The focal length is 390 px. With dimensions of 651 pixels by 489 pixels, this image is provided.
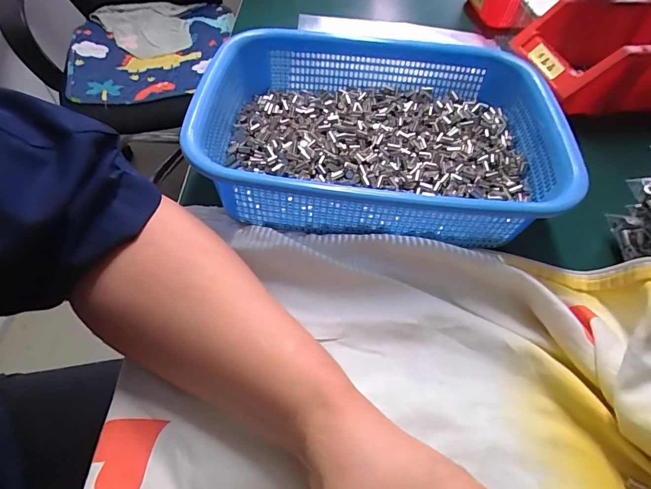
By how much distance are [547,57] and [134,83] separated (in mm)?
943

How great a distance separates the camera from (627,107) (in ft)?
1.382

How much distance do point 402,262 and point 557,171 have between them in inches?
5.34

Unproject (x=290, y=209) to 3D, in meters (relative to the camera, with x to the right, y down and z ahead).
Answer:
(-0.025, -0.025, 0.284)

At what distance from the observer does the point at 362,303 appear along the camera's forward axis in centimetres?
27.9

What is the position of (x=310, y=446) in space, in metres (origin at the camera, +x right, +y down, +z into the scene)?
(-0.006, 0.090, 0.176)

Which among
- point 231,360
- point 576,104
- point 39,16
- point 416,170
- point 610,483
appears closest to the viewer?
point 231,360

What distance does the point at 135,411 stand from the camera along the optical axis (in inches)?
9.22

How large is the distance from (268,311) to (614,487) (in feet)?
0.730

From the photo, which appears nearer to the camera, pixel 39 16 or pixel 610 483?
pixel 610 483

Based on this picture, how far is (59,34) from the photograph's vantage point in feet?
3.403

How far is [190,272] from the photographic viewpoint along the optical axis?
0.218m

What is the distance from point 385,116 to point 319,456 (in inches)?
11.37

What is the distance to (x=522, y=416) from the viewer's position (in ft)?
0.797

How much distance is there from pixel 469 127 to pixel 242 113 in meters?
0.209

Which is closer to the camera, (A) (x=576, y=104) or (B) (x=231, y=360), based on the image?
(B) (x=231, y=360)

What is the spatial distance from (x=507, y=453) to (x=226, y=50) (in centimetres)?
37.0

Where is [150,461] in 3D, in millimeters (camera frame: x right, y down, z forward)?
(-98, 121, 220)

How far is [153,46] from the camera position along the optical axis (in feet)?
3.478

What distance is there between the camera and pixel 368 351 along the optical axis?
0.266 m

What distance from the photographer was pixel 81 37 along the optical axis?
106.1cm

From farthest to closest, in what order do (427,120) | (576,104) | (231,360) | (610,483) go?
(576,104), (427,120), (610,483), (231,360)

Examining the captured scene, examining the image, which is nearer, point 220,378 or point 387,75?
point 220,378
